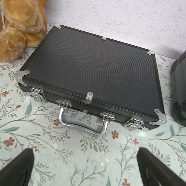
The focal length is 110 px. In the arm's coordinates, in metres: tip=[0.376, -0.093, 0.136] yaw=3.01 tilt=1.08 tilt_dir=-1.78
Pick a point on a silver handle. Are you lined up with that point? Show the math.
Silver handle: at (82, 127)
Spot straight below the gripper: (78, 163)
Error right in the image ≈ 0.004 m
Error up in the image ≈ 0.057 m
Image right, in the arm's axes = (cos(yaw), sin(yaw)) = (cos(3.01), sin(3.01)) = (-0.991, 0.131)
Image up, in the arm's axes = (-sin(yaw), cos(yaw)) = (-0.131, -0.991)
Move = error right × image right + error up × image up = 0.004 × (-0.991, 0.131) + 0.057 × (-0.131, -0.991) = (-0.011, -0.056) m
Goal = tip + move = (0.376, -0.093) + (-0.011, -0.056) = (0.365, -0.149) m
Length of the move = √((-0.011)² + (-0.056)²) = 0.057 m
Lined up (within 0.02 m)? 0.057 ≥ 0.02, so no
